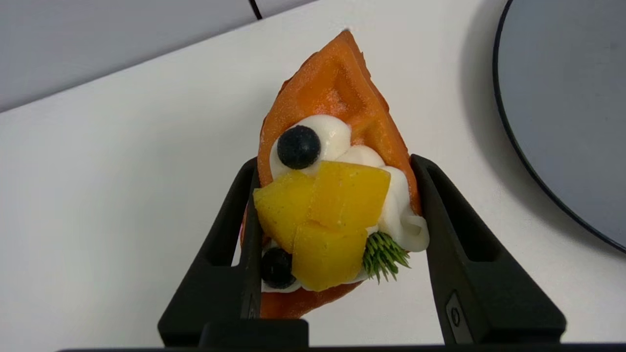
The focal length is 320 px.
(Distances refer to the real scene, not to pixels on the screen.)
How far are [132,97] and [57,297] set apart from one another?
6.11 inches

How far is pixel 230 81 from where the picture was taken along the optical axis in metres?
0.239

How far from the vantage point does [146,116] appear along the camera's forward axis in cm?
24.1

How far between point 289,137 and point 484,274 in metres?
0.067

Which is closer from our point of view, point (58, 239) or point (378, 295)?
point (378, 295)

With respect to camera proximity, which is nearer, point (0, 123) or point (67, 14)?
point (67, 14)

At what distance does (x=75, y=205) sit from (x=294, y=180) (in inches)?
8.67

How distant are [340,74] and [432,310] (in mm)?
151

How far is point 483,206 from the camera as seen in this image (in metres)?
0.197

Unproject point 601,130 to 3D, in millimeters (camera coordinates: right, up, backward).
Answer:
(174, 31, -192)

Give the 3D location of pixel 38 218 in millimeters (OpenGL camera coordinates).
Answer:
(-210, -29, -235)

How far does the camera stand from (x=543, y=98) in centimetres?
19.6

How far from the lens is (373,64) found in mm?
227

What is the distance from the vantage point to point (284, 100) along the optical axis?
115 millimetres

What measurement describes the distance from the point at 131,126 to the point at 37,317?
148 mm

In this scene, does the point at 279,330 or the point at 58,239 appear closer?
the point at 279,330

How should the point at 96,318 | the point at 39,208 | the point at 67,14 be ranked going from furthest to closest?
1. the point at 39,208
2. the point at 96,318
3. the point at 67,14

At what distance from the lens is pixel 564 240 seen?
18.8 centimetres

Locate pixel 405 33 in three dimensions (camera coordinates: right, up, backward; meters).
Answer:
(0.064, 0.107, -0.230)

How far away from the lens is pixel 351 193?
0.093m

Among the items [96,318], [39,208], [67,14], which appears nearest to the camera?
[67,14]

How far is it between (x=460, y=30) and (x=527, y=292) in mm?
208

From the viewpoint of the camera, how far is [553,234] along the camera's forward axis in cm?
19.0
